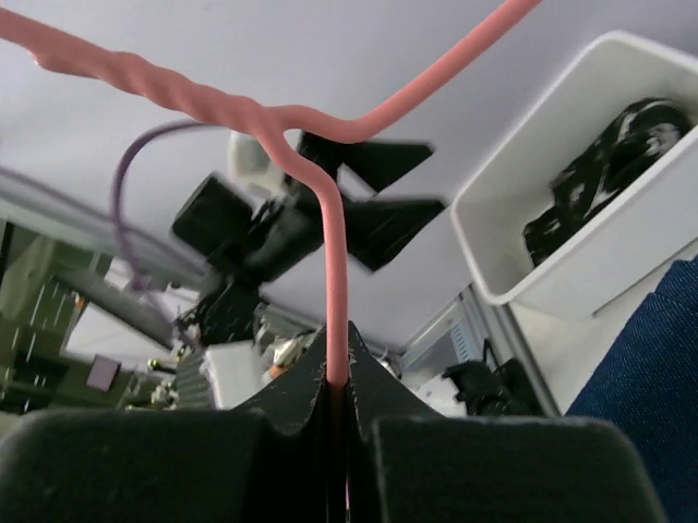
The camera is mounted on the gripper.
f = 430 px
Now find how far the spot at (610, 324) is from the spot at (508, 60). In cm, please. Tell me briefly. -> It's about 40.4 centimeters.
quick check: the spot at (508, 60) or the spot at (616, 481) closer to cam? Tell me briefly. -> The spot at (616, 481) is closer.
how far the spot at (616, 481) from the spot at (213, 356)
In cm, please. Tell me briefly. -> That's roughly 44.8 centimeters.
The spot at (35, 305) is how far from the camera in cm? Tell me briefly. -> About 392.3 centimeters.
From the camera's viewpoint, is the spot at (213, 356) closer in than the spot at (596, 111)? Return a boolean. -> true
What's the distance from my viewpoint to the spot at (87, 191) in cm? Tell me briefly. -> It's roughly 70.0 centimeters from the lens.
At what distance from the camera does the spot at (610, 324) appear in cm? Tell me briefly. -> About 59.1 centimeters.
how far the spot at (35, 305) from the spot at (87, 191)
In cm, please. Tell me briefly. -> They're about 409.8 centimeters apart.
